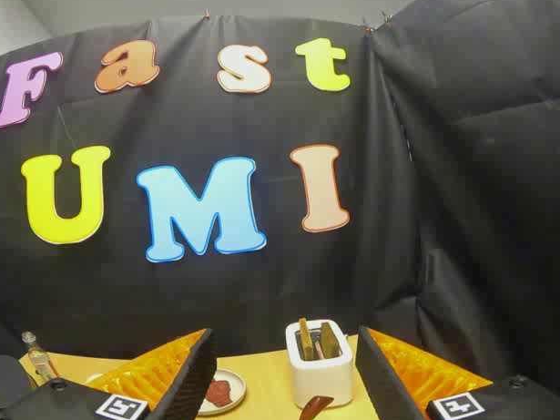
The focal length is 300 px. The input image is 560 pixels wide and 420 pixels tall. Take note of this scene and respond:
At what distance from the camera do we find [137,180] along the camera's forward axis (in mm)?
836

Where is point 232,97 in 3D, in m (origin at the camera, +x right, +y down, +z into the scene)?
(-0.163, -0.438, 0.929)

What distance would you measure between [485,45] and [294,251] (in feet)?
3.248

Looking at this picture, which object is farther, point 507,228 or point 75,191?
point 75,191

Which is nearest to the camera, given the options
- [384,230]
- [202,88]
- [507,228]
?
[507,228]

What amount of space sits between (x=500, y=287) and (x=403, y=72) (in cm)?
93.3

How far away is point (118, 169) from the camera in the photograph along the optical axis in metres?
0.819

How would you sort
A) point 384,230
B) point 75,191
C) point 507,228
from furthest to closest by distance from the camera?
point 384,230
point 75,191
point 507,228

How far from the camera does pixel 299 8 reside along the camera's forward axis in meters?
1.041

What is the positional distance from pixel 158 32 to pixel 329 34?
0.703 metres

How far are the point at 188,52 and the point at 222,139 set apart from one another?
417mm

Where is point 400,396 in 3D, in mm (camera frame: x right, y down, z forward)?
(41, 72, 75)

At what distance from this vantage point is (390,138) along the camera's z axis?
1042 mm

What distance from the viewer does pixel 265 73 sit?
96.4 centimetres

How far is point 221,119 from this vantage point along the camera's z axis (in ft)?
3.013

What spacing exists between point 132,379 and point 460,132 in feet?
3.290

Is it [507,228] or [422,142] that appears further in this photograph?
[422,142]

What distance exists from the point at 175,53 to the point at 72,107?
1.403ft

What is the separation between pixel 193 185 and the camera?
889mm

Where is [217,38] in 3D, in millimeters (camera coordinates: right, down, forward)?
(-240, -733, 915)

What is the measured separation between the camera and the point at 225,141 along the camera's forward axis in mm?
921

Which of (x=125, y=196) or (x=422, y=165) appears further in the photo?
(x=422, y=165)

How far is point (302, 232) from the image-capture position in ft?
3.240
